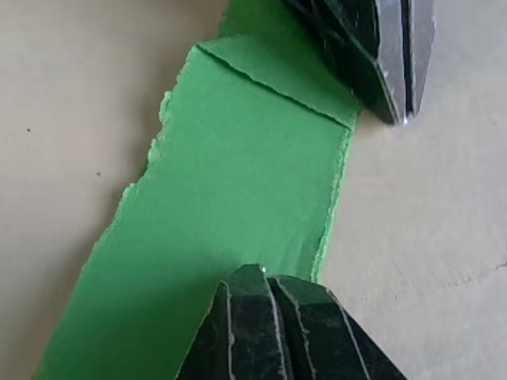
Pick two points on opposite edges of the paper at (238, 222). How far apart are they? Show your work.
True span ~ 4.0 cm
Endpoints: (142, 176), (322, 262)
Span in the image = sqrt((322 - 142)**2 + (262 - 176)**2) = 199 px
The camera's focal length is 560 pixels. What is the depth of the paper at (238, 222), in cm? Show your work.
Distance from the camera = focal length * true span / span in the image = 560 * 4.0 / 199 = 11.3 cm
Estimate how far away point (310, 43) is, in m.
0.130
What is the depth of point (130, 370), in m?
0.100
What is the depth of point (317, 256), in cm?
11.3
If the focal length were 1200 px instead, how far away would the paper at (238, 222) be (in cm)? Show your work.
Distance from the camera = focal length * true span / span in the image = 1200 * 4.0 / 199 = 24.1 cm
